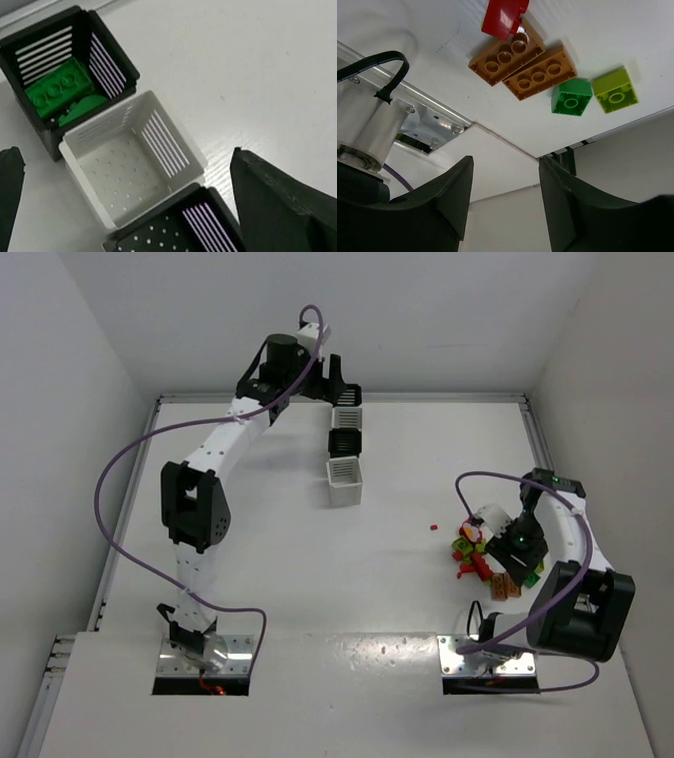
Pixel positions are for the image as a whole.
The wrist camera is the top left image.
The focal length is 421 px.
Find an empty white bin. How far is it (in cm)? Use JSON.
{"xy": [132, 155], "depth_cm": 40.3}
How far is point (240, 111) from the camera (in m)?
0.44
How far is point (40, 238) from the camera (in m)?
0.37
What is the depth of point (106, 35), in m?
0.32
